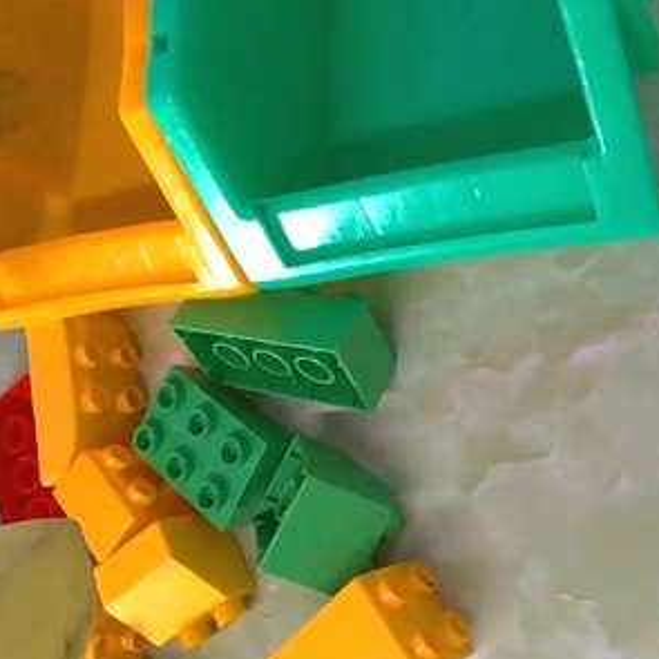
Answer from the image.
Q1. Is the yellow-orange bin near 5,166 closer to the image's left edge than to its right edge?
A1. yes

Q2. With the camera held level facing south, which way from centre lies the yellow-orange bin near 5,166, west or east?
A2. east

